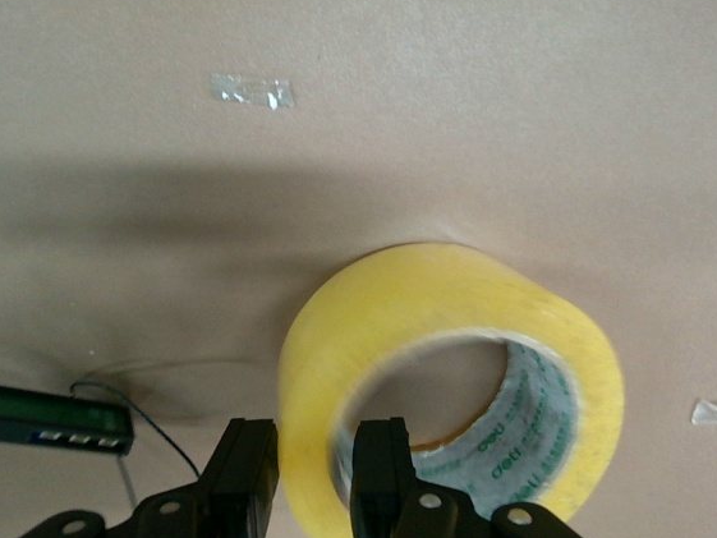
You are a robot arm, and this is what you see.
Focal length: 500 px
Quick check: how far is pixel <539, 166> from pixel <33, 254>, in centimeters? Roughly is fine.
19
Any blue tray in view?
no
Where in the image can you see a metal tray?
metal tray not visible
